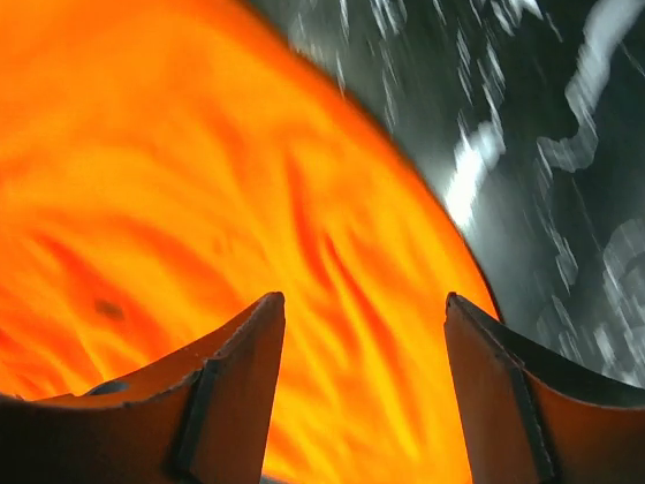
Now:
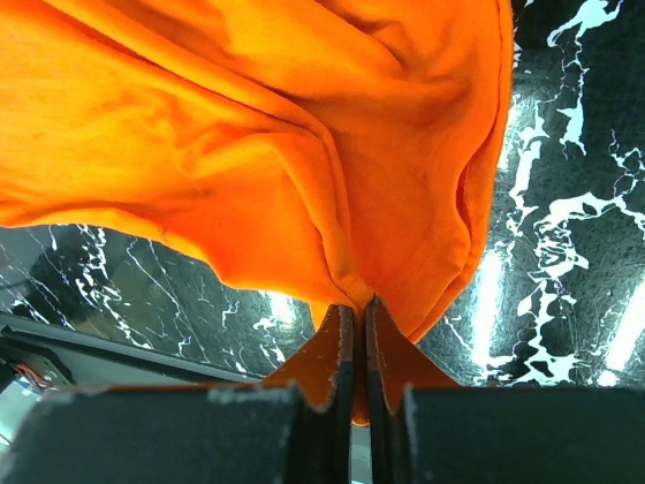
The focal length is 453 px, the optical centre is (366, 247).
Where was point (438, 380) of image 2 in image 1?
on the gripper
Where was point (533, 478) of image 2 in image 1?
on the gripper
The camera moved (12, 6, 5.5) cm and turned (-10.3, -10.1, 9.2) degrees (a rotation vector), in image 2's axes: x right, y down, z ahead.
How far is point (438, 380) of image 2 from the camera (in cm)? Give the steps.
Same point in image 1: it moves with the camera, so can't triangulate
Depth ≈ 7.9 cm
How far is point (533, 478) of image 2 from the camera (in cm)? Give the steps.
Same point in image 1: it moves with the camera, so can't triangulate
Depth ≈ 3.0 cm
